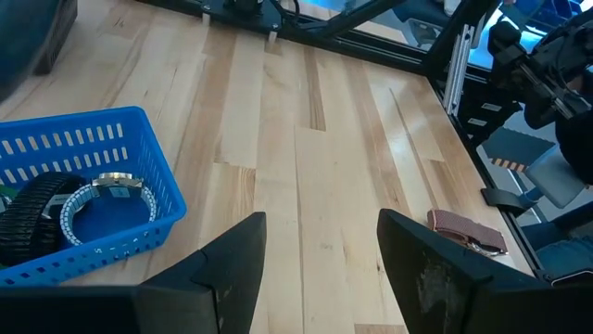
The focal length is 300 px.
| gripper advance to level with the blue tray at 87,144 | 13.4 centimetres |
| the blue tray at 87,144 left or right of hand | left |
